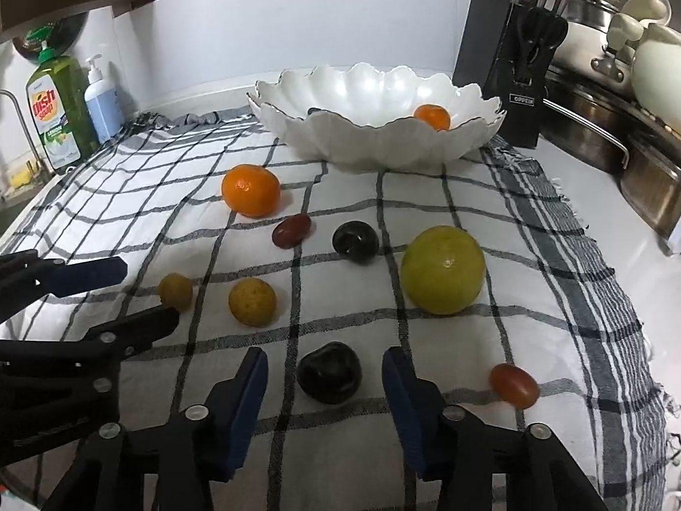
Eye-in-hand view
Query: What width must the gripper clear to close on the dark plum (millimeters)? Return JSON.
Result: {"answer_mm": 29}
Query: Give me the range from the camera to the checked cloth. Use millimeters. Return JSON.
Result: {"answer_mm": 161}
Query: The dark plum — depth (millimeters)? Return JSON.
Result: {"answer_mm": 127}
